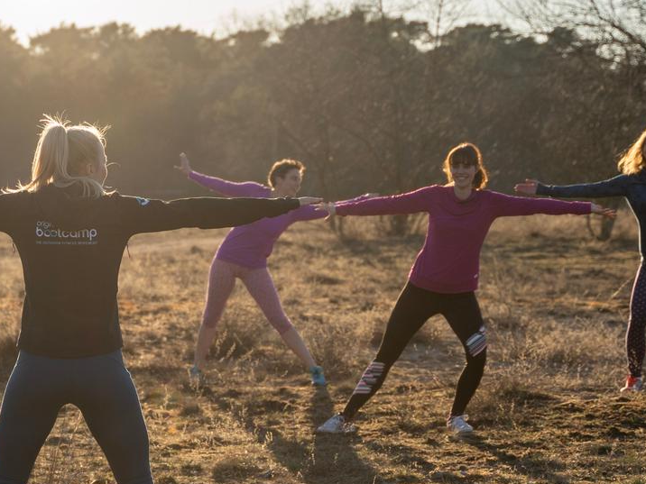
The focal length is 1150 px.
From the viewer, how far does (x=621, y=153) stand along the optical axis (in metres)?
28.0

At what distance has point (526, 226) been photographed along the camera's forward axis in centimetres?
3139

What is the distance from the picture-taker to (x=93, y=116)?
174ft

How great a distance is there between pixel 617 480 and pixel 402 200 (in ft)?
7.14

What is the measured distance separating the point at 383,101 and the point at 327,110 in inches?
57.1

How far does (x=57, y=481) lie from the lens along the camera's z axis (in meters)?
6.71

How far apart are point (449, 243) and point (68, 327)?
3.81 m

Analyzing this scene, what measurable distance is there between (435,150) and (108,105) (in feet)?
98.0

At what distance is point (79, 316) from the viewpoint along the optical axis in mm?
4303

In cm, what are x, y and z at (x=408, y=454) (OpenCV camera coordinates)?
(55, 141, 773)

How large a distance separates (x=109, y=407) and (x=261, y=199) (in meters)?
1.03

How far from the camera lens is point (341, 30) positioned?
31.9m

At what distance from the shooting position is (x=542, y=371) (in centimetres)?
1032

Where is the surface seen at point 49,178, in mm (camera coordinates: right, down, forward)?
(-1059, -251, 4355)

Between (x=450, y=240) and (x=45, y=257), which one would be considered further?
(x=450, y=240)

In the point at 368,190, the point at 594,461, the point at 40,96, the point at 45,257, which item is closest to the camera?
the point at 45,257

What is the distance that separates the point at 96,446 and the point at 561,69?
2814 centimetres

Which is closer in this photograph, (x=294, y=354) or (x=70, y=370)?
(x=70, y=370)

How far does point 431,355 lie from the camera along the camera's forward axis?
11.6m

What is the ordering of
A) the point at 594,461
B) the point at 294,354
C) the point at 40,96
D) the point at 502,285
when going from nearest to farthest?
the point at 594,461
the point at 294,354
the point at 502,285
the point at 40,96

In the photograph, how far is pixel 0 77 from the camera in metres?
52.3

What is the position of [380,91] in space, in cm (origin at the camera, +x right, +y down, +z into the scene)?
(129, -356, 2786)

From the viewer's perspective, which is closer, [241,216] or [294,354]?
[241,216]
